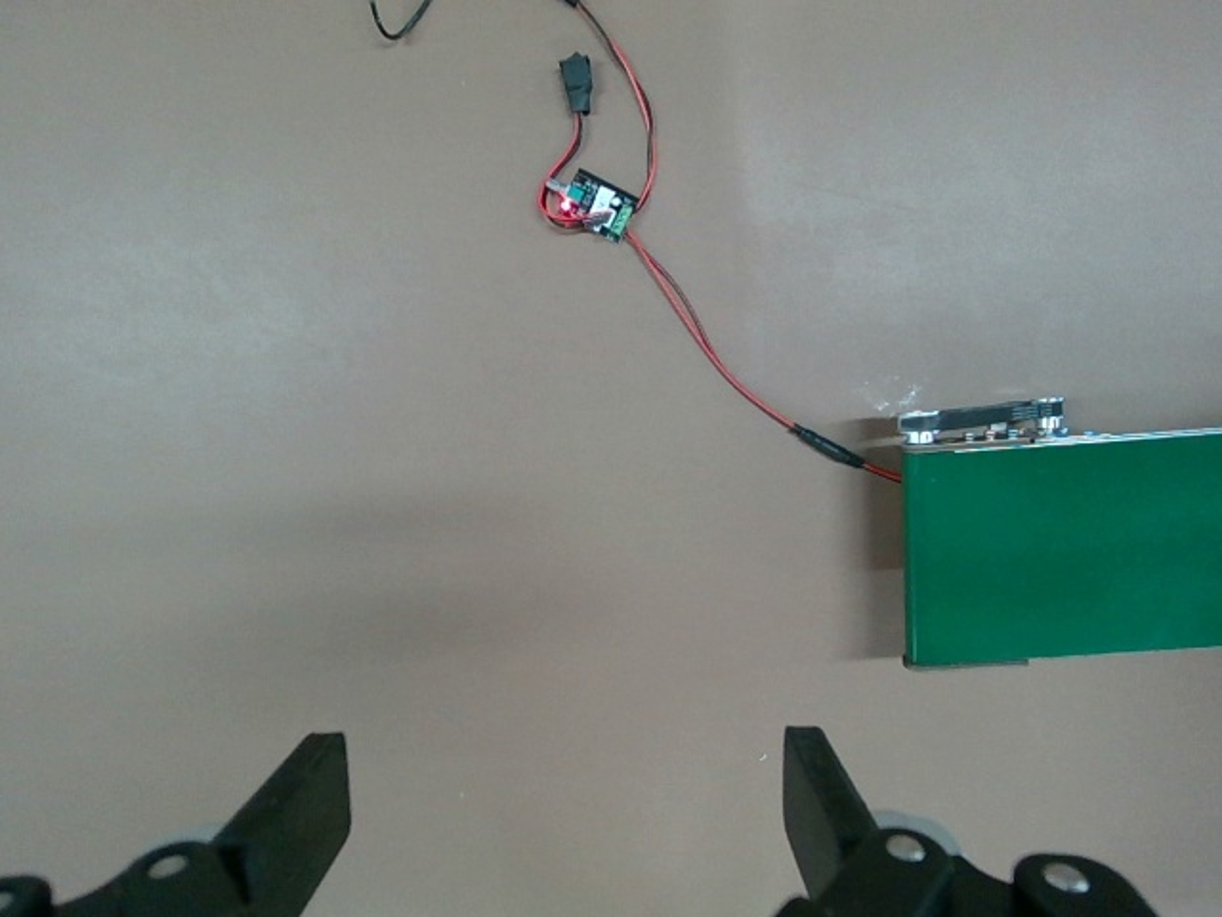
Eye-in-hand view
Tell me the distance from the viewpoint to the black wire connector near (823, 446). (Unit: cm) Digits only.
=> 55.5
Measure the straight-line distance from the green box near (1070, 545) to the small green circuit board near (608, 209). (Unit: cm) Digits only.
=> 39.1
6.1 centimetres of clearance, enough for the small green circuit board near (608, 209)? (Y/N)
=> Y
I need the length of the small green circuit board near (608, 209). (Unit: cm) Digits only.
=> 4.9
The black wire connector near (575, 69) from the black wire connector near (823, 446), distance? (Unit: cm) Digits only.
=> 32.2
